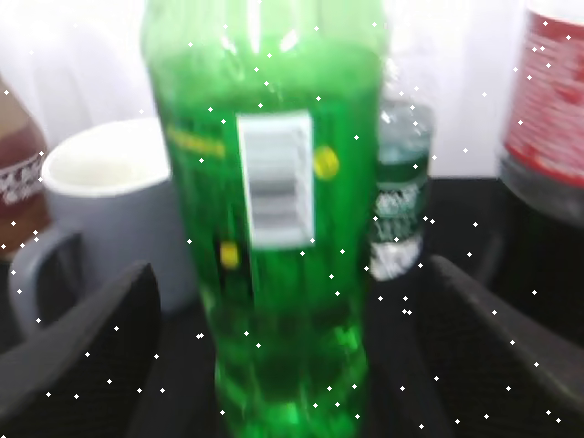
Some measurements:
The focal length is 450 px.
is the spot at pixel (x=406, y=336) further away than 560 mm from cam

No.

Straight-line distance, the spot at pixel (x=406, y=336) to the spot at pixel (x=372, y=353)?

26 mm.

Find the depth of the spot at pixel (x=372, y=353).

277 mm.

